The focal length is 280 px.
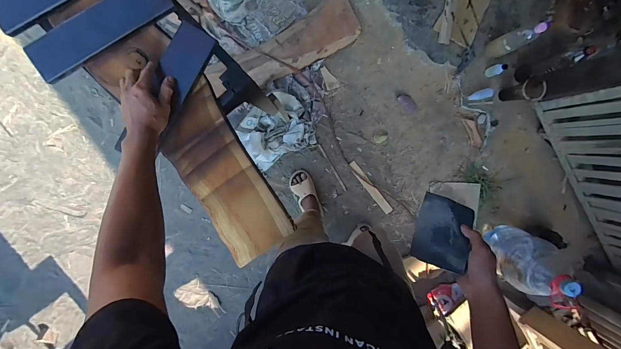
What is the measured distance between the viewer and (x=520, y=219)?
5.106ft

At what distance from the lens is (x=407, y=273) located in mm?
1450

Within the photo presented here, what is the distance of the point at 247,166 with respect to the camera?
632 mm

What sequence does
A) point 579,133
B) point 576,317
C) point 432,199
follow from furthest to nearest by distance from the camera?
point 576,317 > point 579,133 > point 432,199

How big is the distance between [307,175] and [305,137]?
0.192 m

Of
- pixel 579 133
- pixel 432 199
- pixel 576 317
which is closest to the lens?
pixel 432 199

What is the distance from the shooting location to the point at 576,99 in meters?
1.073

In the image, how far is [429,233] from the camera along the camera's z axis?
58.7cm

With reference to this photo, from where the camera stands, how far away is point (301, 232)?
726mm

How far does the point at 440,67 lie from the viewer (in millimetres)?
1302

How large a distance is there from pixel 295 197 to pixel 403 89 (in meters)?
0.740

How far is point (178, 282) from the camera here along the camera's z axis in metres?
1.412

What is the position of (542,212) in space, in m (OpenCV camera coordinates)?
(1.215, 0.201, 1.476)

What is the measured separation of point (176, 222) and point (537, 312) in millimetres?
1847

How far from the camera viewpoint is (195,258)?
4.651ft

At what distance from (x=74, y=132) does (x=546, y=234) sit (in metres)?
2.328

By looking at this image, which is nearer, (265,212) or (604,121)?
(265,212)

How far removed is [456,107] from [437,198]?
0.953m

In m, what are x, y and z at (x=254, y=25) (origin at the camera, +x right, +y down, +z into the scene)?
(-0.262, -0.700, 1.327)

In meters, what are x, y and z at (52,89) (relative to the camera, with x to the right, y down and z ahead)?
(-1.155, -0.382, 1.260)

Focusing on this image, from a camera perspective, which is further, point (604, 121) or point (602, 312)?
point (602, 312)

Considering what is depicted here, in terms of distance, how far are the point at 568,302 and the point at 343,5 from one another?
179.3 cm
